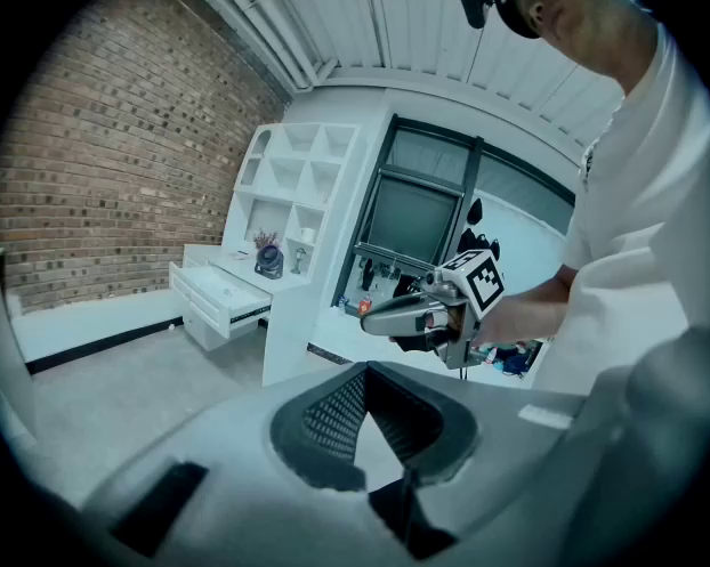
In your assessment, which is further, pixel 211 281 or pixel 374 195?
pixel 374 195

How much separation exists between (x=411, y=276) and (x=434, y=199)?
0.838 meters

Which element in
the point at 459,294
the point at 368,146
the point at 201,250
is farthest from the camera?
the point at 368,146

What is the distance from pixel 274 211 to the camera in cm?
147.4

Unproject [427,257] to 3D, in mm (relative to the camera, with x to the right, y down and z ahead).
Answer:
(758, -275, 1706)

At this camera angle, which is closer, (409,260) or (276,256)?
(276,256)

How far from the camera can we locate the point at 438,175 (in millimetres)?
1556

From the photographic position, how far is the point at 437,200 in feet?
5.062

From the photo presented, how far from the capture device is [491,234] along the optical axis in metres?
1.421

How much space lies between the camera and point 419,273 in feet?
5.232

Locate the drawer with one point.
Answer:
(218, 298)

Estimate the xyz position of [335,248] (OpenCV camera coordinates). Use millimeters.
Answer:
(-165, -292, 1395)

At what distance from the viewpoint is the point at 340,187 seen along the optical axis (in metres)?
1.078

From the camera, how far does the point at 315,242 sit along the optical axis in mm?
1221

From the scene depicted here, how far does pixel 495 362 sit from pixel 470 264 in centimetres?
207.0

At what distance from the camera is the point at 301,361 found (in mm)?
1495

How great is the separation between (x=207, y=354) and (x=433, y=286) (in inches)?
65.29

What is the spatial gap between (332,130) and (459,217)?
1318 mm
